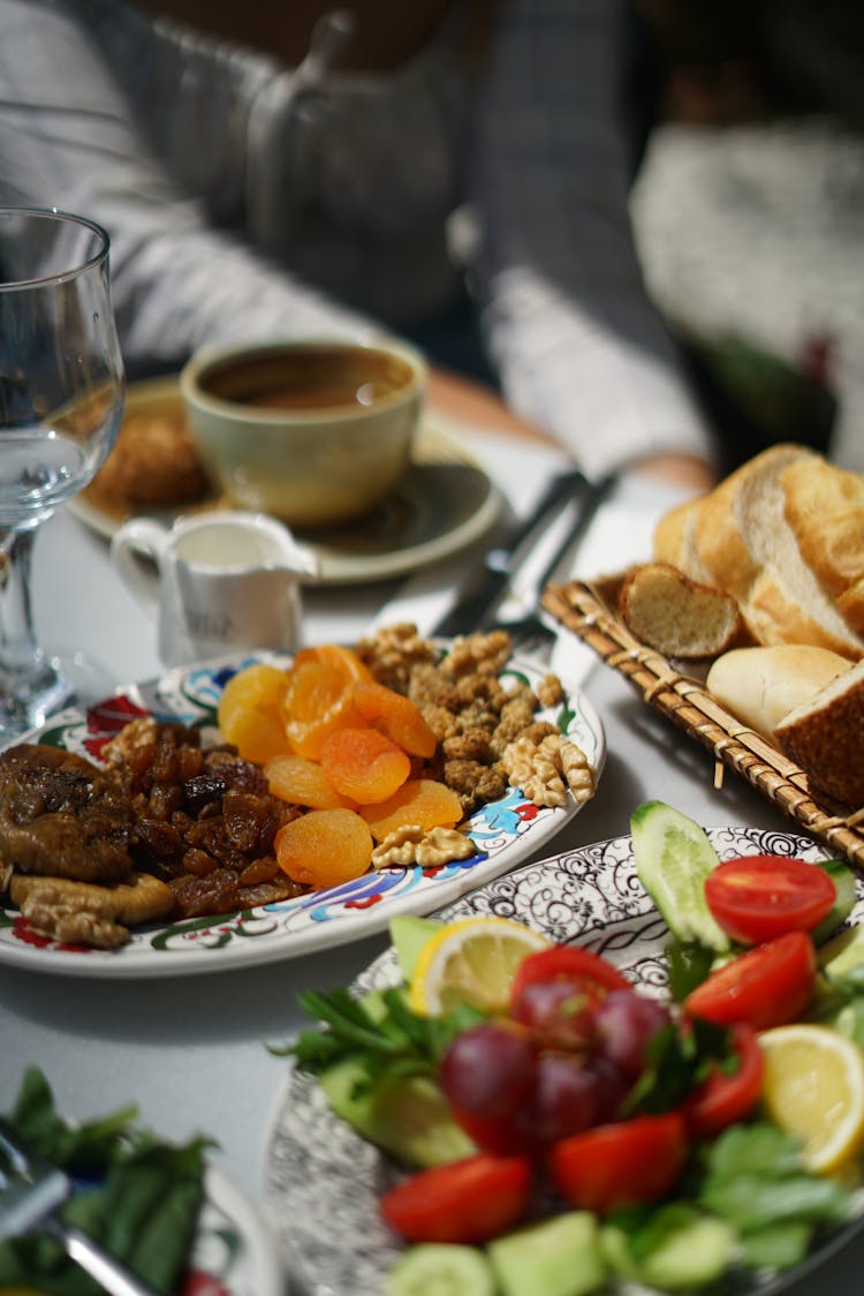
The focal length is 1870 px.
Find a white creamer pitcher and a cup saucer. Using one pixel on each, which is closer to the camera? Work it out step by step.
White creamer pitcher: pixel (216, 582), depth ≈ 66.5 cm
Cup saucer: pixel (380, 535), depth ≈ 77.6 cm
Compare the depths: 66.5 < 77.6
Closer to the camera: white creamer pitcher
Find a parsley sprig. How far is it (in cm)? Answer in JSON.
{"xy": [374, 1033], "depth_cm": 50.5}
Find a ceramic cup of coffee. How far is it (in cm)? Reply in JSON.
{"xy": [304, 424], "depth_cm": 73.5}
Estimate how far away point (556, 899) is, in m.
0.555
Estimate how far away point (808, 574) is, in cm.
65.7
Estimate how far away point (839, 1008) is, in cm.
51.7
